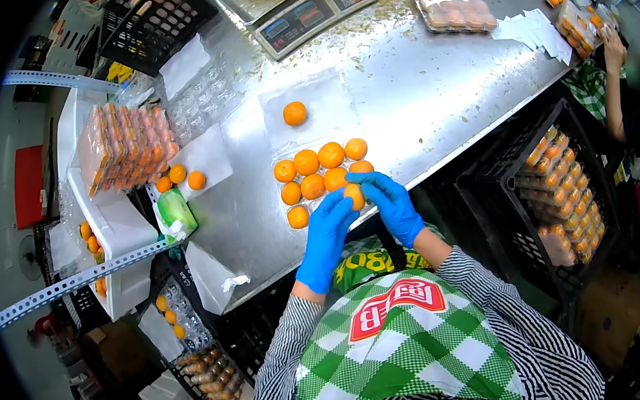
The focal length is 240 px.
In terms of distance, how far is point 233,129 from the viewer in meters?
0.589

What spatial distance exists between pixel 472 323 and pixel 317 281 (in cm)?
24.7

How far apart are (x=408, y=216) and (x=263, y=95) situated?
0.465 meters

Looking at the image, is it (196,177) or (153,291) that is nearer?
(196,177)

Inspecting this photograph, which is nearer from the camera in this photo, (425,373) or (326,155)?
(425,373)

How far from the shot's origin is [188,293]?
59.3 centimetres

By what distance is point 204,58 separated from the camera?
59.5 cm

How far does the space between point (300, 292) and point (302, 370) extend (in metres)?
0.168

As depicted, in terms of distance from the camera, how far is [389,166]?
50.5 cm

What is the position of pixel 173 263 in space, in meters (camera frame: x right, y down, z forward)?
(-0.455, 0.185, 0.620)

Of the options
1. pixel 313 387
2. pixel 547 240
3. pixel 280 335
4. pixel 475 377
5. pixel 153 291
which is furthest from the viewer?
pixel 153 291

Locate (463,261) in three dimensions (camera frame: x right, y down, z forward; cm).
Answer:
(22.1, 9.4, 31.5)

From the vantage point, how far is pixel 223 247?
0.615 meters

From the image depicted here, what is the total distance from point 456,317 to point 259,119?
0.569 meters

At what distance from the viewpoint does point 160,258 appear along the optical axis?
616 mm

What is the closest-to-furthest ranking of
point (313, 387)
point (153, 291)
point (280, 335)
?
1. point (313, 387)
2. point (280, 335)
3. point (153, 291)

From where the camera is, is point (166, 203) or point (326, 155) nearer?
point (326, 155)

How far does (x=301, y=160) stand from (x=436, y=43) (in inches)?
17.93

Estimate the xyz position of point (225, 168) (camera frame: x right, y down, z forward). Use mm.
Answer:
(-251, -84, 599)

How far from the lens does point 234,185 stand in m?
0.598

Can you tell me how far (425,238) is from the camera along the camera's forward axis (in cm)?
34.1

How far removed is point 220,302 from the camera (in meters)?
0.628

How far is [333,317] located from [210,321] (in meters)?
0.504
